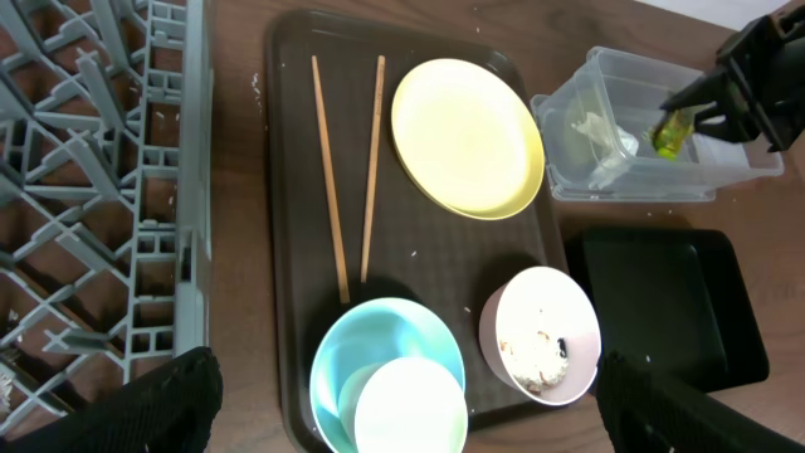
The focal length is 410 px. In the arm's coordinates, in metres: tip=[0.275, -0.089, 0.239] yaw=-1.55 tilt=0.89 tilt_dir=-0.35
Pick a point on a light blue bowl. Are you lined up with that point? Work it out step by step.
Light blue bowl: pixel (390, 329)
Where the gripper would land if lowered vertically: (269, 373)
Offset right in the picture ~ 0.089 m
Offset up in the picture ~ 0.035 m
Picture right, in the arm's axes = (cos(yaw), sin(yaw)) = (cos(-1.55), sin(-1.55)) = (0.021, -1.000)
Picture up, in the arm's axes = (-sin(yaw), cos(yaw)) = (1.000, 0.021)
Move = offset right * picture right + offset up * picture up = 0.089 * (0.021, -1.000) + 0.035 * (1.000, 0.021) = (0.037, -0.088) m
Target = tip + move = (0.275, -0.089) + (0.037, -0.088) = (0.312, -0.177) m
Distance to move = sqrt(0.037**2 + (-0.088)**2) = 0.095 m
Lined up (within 0.02 m)? 0.095 >= 0.02, so no
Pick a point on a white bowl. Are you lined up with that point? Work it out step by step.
White bowl: pixel (541, 290)
Where the gripper would land if lowered vertically: (269, 373)
Offset right in the picture ~ 0.242 m
Offset up in the picture ~ 0.079 m
Picture right, in the arm's axes = (cos(yaw), sin(yaw)) = (cos(-1.55), sin(-1.55)) = (0.021, -1.000)
Picture up, in the arm's axes = (-sin(yaw), cos(yaw)) = (1.000, 0.021)
Move = offset right * picture right + offset up * picture up = 0.242 * (0.021, -1.000) + 0.079 * (1.000, 0.021) = (0.084, -0.240) m
Target = tip + move = (0.275, -0.089) + (0.084, -0.240) = (0.359, -0.329) m
Distance to move = sqrt(0.084**2 + (-0.240)**2) = 0.254 m
Lined up (within 0.02 m)? 0.254 >= 0.02, so no
